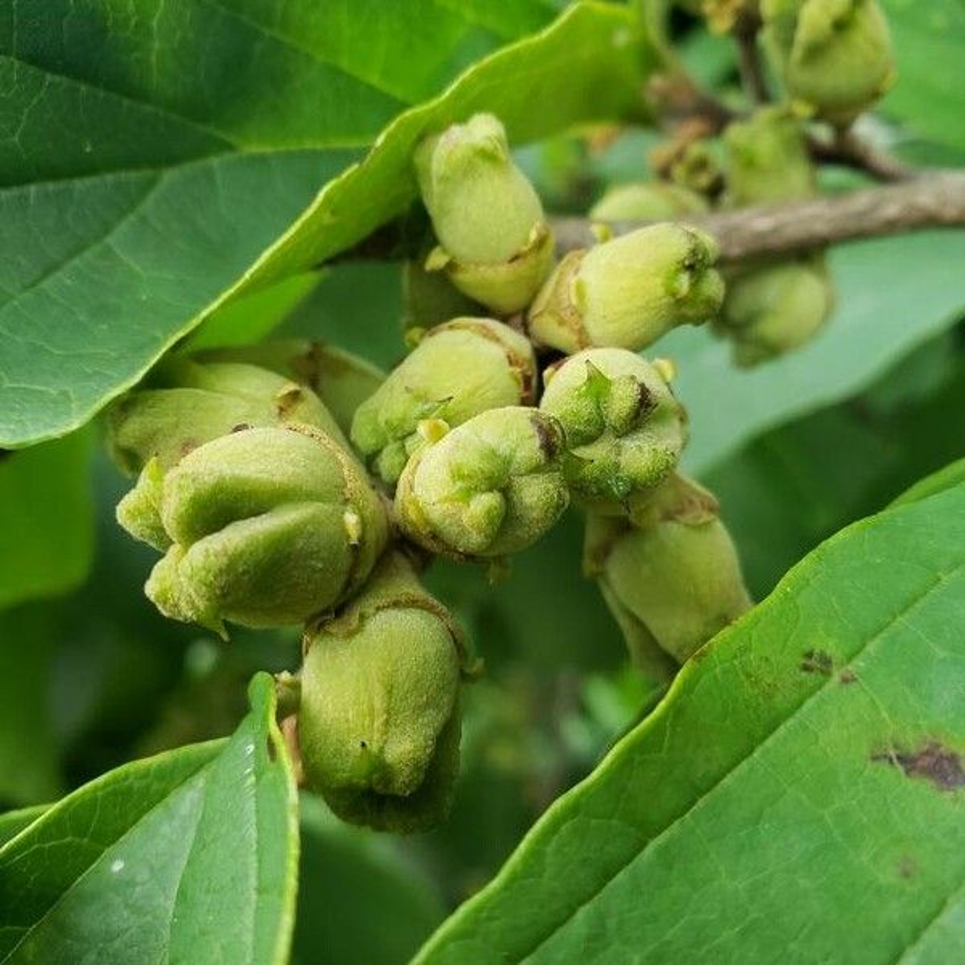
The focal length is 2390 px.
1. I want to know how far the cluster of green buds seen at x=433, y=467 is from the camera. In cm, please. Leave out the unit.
11.9
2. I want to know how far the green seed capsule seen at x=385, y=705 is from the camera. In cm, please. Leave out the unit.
12.0
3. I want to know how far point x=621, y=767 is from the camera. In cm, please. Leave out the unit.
11.5
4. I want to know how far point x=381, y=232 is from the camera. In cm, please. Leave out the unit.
14.5
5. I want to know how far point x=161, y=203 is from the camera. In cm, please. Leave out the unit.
14.6
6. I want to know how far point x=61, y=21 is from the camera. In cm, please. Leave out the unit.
13.9
